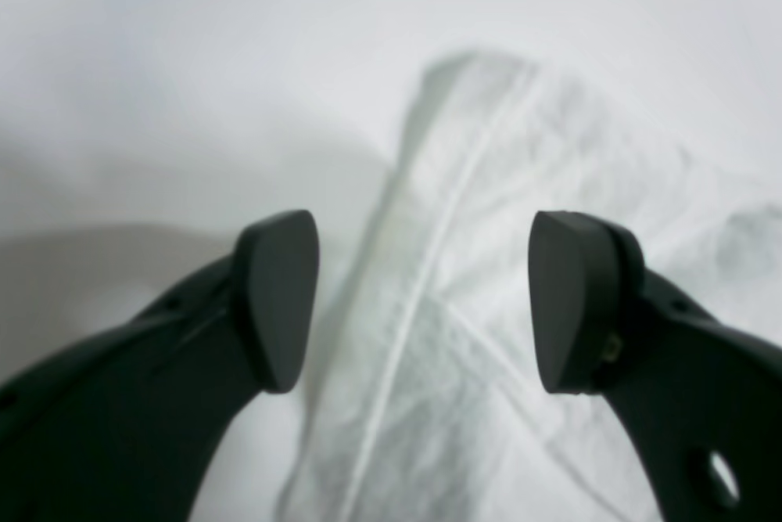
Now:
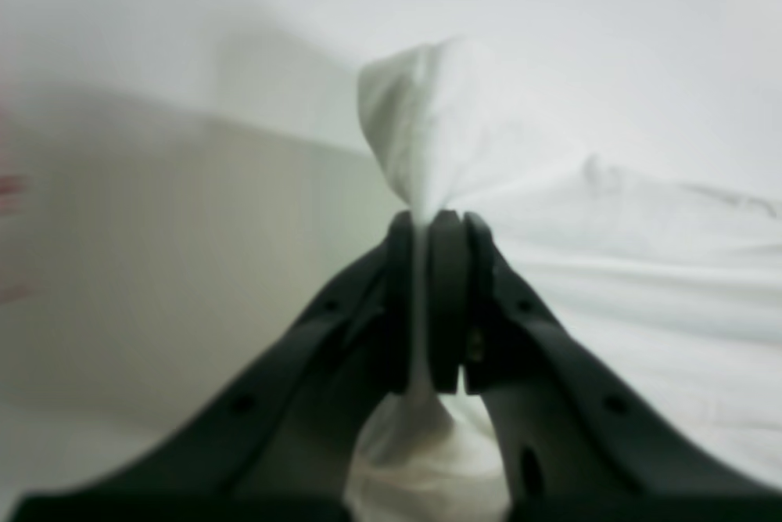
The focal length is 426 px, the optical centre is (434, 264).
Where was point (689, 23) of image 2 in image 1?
[584, 10]
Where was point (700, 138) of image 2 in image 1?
[611, 155]
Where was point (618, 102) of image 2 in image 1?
[507, 125]
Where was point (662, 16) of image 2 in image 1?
[550, 5]
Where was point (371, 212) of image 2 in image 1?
hidden
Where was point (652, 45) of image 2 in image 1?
[541, 45]
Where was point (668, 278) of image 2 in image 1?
hidden
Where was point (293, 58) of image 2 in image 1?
[38, 137]
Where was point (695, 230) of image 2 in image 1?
hidden
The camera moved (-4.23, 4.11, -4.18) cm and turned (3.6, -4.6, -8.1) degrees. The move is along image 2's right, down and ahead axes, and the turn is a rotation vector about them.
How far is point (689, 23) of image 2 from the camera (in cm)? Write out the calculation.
Match in image 1: (584, 10)
Lens distortion: small
Corrected for the turn = (584, 10) rotated by (-3.6, 4.6, 8.1) degrees = (651, 63)
Parallax in y = 63 - 23 = 40 px
Pixels from centre = 63 - 264 = -201 px
Depth = (focal length × move down - pixels from centre × move ahead) / parallax = (426 × 4.11 - (-201) × (-4.18)) / 40 = (1750.86 - 840.18) / 40 = 910.68 / 40 = 22.8 cm
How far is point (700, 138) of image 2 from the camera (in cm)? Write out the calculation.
Match in image 1: (611, 155)
Lens distortion: small
Corrected for the turn = (611, 155) rotated by (-3.6, 4.6, 8.1) degrees = (662, 208)
Parallax in y = 208 - 138 = 70 px
Pixels from centre = 208 - 264 = -56 px
Depth = (focal length × move down - pixels from centre × move ahead) / parallax = (426 × 4.11 - (-56) × (-4.18)) / 70 = (1750.86 - 234.08) / 70 = 1516.78 / 70 = 21.7 cm
